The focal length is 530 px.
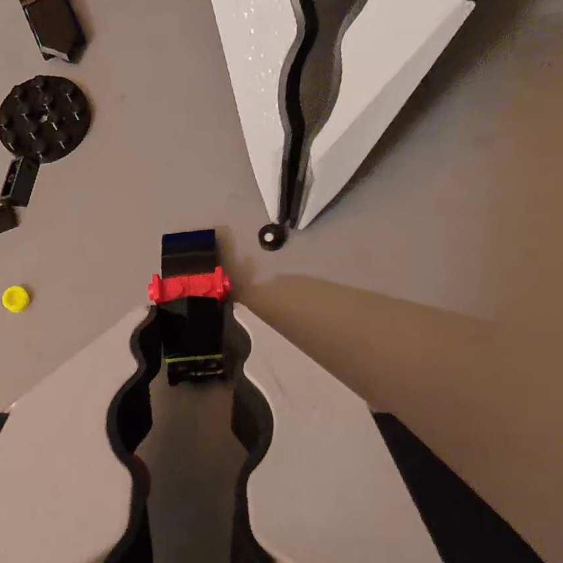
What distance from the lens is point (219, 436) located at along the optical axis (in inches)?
5.64

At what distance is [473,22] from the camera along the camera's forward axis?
7.68 inches

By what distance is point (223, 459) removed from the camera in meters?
0.141

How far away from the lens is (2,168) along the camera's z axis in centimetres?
17.5

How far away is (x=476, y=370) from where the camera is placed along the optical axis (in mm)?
152

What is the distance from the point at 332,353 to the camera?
15.3 cm

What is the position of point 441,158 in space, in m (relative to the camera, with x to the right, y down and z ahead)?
(0.045, -0.034, 0.177)

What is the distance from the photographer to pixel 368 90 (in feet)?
0.458

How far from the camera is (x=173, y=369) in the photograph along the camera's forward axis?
0.141 meters

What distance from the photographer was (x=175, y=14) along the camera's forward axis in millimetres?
198
